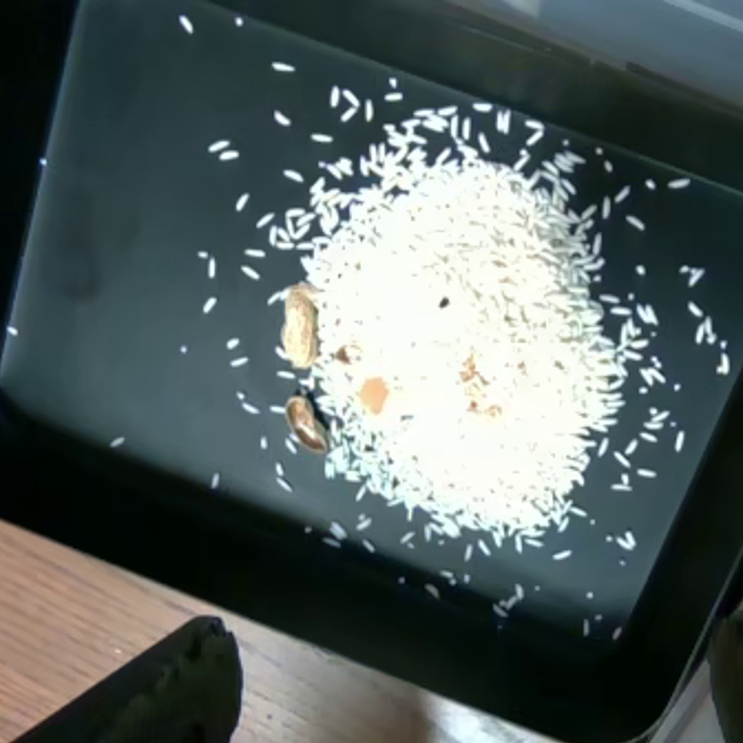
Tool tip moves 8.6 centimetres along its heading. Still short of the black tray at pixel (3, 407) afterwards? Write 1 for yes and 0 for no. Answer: 1
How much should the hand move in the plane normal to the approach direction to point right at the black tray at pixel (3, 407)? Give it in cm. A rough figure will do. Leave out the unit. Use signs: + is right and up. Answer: -17, -5
